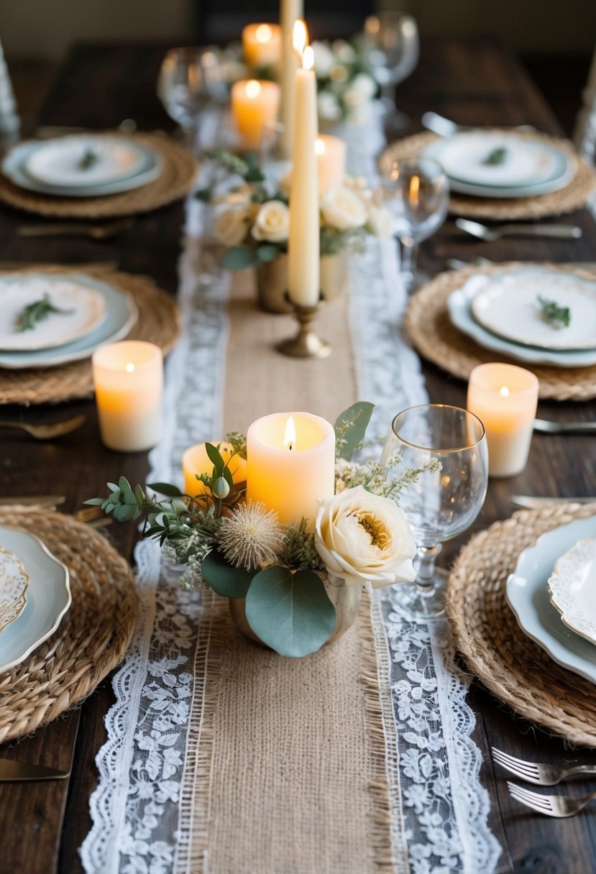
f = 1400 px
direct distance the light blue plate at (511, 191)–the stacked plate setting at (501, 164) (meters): 0.09
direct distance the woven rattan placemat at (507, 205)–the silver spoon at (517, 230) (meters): 0.08
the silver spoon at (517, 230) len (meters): 0.20
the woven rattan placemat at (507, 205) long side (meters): 0.35
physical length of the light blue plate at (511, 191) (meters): 0.25
